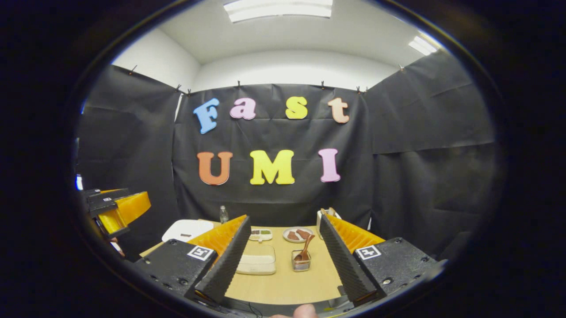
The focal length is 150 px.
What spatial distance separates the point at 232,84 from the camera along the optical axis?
1.384m

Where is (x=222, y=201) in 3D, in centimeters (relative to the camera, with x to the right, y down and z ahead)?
(-51.3, 37.7, 106.9)

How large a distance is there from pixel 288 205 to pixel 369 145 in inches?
38.40

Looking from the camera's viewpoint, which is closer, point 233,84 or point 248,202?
point 248,202

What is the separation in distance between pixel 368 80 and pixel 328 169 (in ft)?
5.429

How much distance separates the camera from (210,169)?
1090 millimetres

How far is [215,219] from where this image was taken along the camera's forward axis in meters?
1.038

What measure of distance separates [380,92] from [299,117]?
0.930 meters

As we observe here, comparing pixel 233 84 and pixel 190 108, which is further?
pixel 233 84

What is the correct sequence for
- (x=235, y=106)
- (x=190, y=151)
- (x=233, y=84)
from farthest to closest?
1. (x=233, y=84)
2. (x=235, y=106)
3. (x=190, y=151)

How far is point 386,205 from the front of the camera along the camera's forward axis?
2.942 feet

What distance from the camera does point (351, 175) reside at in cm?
115.3

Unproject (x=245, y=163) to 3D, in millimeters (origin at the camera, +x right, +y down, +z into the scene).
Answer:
(-315, 10, 1144)

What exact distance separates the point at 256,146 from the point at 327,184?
70.0cm

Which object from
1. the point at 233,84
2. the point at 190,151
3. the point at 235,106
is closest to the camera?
the point at 190,151

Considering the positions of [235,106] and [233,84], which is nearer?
[235,106]

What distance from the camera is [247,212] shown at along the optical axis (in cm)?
107.0

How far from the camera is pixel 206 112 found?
3.696 feet

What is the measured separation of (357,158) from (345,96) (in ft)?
2.578

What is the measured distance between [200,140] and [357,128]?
148.4 centimetres

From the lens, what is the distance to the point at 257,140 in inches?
46.53

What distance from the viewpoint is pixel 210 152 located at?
1.107 m

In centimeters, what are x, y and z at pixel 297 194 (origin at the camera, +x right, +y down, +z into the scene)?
(11.0, 29.7, 111.1)
